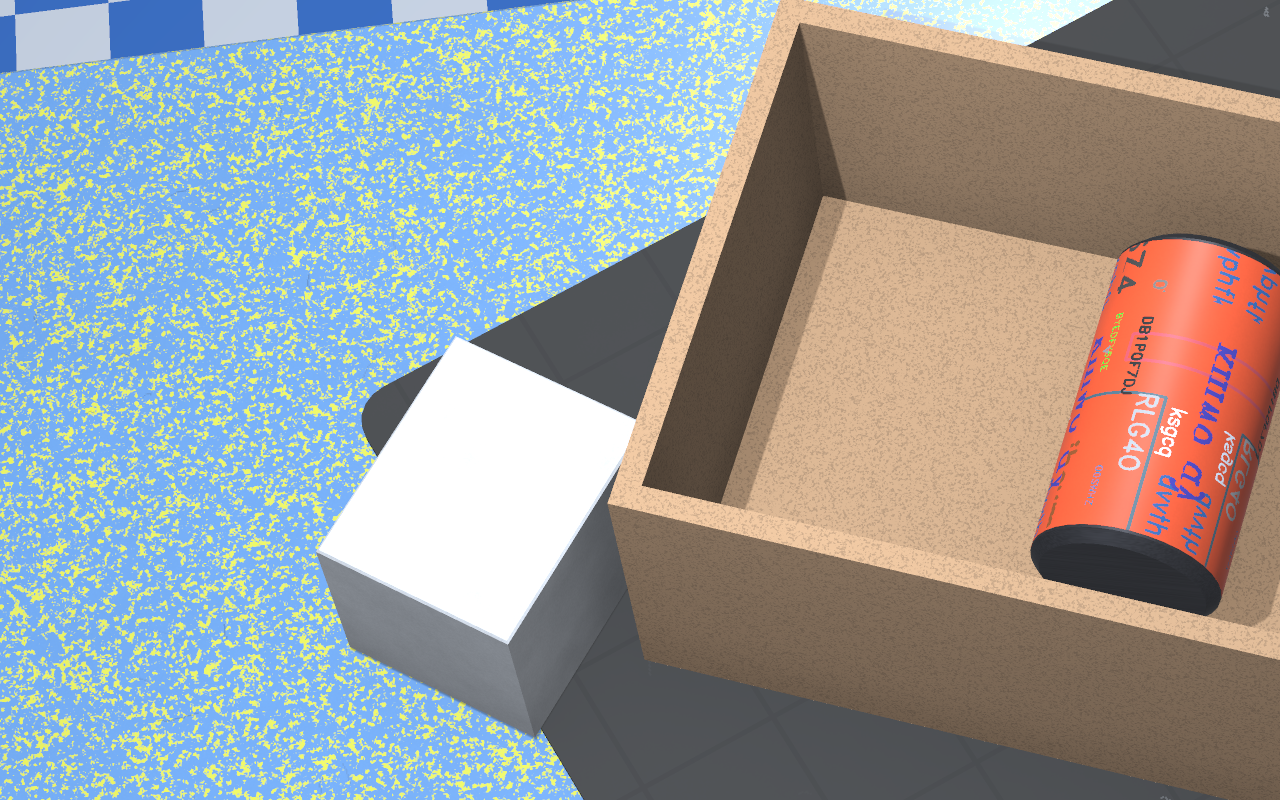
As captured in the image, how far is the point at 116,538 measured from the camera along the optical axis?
1.77m

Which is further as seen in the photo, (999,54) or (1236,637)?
(999,54)

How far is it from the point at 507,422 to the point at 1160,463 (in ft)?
0.72

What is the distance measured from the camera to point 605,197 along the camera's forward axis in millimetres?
1815

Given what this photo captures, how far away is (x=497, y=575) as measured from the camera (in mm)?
1659

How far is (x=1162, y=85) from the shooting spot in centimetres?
167.1

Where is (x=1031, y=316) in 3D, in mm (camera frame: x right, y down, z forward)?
(139, -30, 1768)

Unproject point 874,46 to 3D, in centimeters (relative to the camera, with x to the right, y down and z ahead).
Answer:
(8.0, -12.0, 169.6)

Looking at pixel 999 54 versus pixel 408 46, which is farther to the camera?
pixel 408 46

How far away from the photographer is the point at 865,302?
5.832 ft

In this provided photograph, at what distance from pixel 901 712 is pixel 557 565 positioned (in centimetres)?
13.2

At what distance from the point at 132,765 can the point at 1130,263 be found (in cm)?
38.5

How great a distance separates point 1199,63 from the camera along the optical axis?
5.949 ft

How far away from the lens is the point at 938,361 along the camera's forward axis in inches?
69.42

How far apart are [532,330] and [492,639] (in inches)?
6.83

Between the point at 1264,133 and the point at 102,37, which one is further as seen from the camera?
the point at 102,37

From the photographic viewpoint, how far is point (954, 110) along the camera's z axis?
171.8cm
